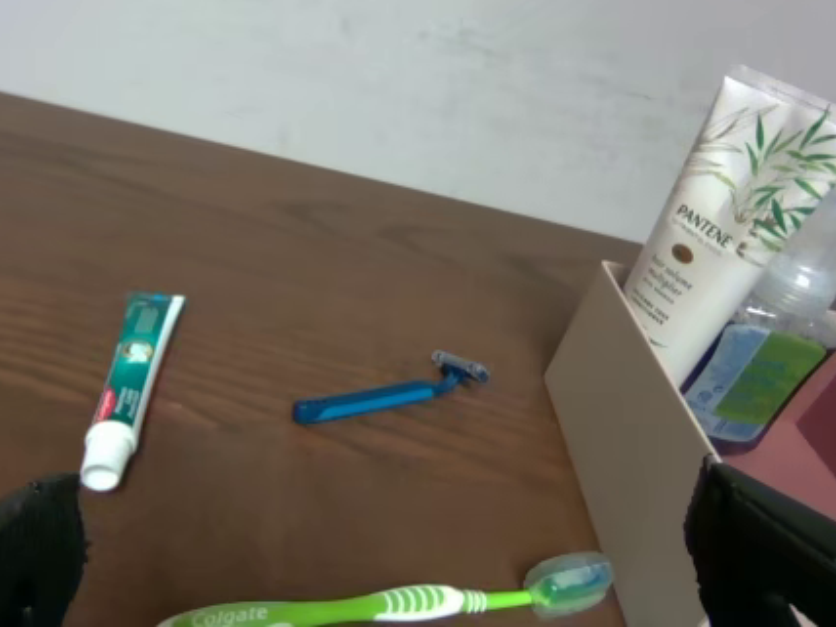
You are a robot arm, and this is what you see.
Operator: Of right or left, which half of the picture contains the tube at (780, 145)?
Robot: right
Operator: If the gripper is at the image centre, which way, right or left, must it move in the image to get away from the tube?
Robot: left
